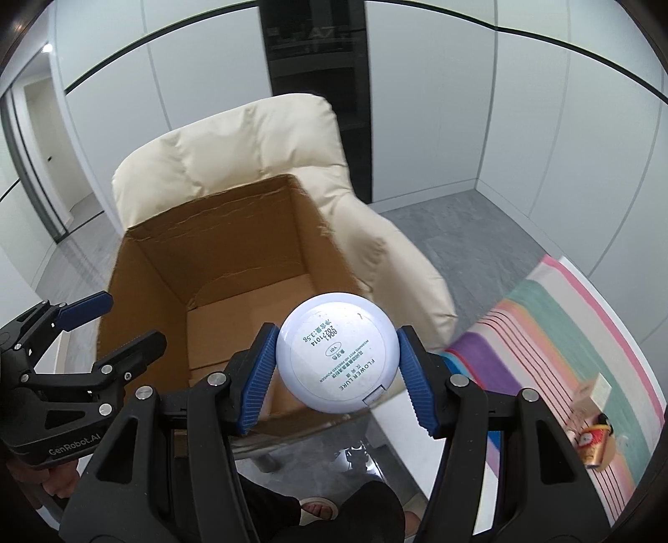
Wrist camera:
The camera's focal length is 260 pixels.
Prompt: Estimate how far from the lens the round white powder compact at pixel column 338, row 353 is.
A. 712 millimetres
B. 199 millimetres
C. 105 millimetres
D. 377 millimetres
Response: C. 105 millimetres

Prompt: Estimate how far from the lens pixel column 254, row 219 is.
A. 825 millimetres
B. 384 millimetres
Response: B. 384 millimetres

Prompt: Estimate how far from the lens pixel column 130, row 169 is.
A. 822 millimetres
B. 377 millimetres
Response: B. 377 millimetres

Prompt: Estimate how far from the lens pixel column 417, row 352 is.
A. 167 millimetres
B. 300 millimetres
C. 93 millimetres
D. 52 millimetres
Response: C. 93 millimetres

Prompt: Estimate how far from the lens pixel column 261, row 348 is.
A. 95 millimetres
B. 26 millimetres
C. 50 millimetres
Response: A. 95 millimetres

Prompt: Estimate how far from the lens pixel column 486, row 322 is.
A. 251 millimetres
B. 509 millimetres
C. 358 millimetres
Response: C. 358 millimetres

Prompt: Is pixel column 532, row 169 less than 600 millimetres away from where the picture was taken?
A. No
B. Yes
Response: A. No

